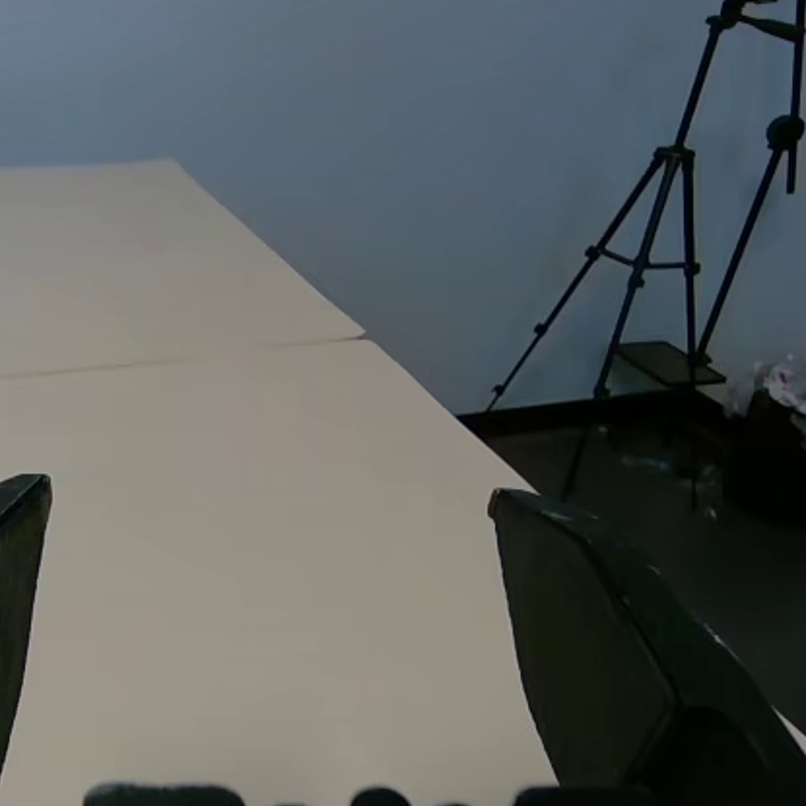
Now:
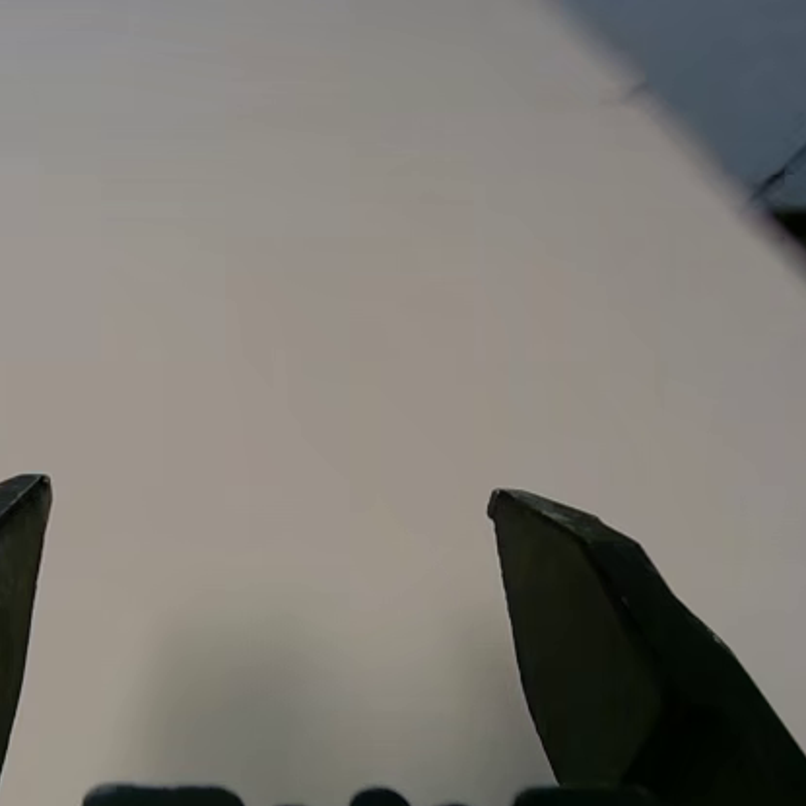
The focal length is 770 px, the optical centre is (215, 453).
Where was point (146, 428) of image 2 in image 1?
out of view
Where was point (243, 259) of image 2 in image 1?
[69, 504]
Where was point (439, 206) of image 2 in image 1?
[235, 447]
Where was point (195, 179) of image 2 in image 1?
[20, 436]
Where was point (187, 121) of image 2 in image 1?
[9, 385]
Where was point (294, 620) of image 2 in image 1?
out of view
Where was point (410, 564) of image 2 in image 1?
[246, 767]
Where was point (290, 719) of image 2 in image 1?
out of view
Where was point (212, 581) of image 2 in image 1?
out of view
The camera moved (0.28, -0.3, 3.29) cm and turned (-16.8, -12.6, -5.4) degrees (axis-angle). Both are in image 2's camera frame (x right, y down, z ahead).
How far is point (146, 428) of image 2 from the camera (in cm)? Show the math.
In image 1: out of view, so can't triangulate
Depth ≈ 26.6 cm
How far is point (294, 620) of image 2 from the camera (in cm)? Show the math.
In image 1: out of view, so can't triangulate
Depth ≈ 21.5 cm
